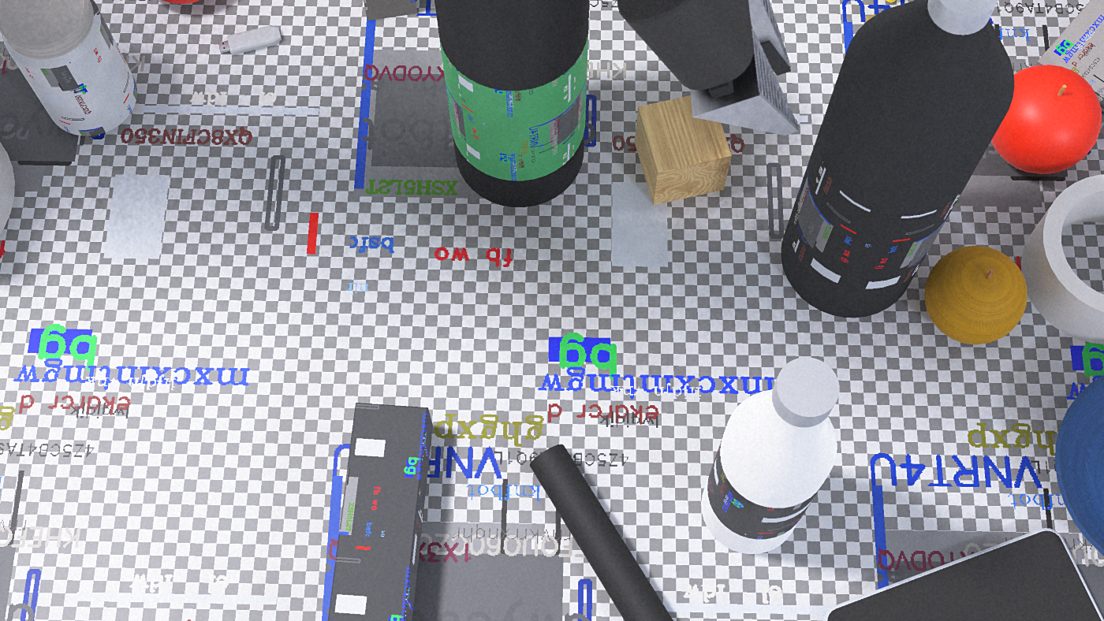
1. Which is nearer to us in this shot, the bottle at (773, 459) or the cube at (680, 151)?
bottle
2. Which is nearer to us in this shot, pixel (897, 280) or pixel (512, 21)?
pixel (512, 21)
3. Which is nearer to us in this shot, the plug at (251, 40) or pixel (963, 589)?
pixel (963, 589)
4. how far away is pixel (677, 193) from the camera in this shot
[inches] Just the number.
39.2
